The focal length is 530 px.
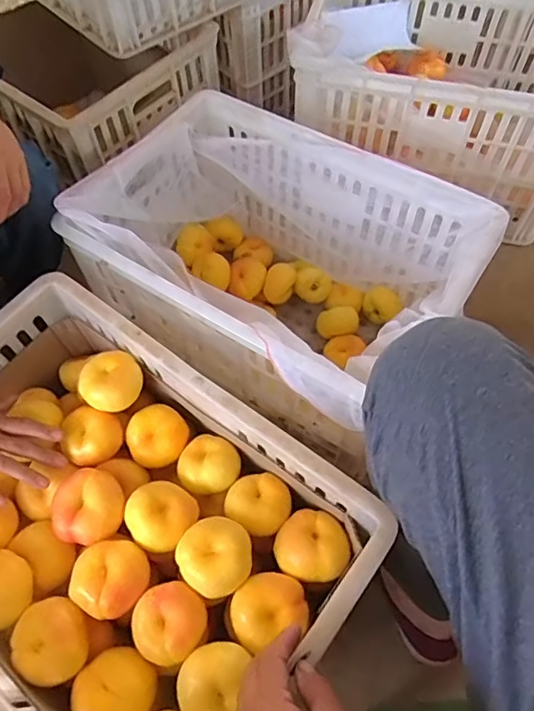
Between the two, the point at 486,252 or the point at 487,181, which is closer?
the point at 486,252

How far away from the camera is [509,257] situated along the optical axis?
1.039 meters

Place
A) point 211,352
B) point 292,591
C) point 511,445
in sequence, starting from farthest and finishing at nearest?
point 211,352 → point 292,591 → point 511,445

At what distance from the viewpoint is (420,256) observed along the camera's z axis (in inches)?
31.40

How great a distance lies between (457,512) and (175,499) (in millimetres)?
306

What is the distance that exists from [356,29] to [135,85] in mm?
483

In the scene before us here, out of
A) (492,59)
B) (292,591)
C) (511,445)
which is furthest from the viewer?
(492,59)

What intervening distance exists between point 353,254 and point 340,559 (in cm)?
51.5

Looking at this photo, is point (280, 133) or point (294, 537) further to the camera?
point (280, 133)

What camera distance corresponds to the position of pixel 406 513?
0.408 meters

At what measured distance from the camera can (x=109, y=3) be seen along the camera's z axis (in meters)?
0.769

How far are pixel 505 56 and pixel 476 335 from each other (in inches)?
36.73

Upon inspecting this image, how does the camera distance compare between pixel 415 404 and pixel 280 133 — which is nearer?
pixel 415 404

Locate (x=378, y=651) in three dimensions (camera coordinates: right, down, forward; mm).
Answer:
(147, 392, 696)

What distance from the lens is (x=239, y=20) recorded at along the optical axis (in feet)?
3.131

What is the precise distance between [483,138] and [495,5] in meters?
0.295

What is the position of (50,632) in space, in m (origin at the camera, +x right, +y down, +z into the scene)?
(-0.209, 0.268, 0.509)

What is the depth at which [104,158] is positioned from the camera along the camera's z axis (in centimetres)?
86.1

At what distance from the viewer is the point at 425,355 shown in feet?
1.250

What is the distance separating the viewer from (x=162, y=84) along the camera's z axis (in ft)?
2.862

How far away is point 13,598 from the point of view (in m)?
0.525

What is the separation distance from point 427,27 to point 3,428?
1.023m

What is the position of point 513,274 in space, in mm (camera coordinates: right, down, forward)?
(478, -158, 1024)
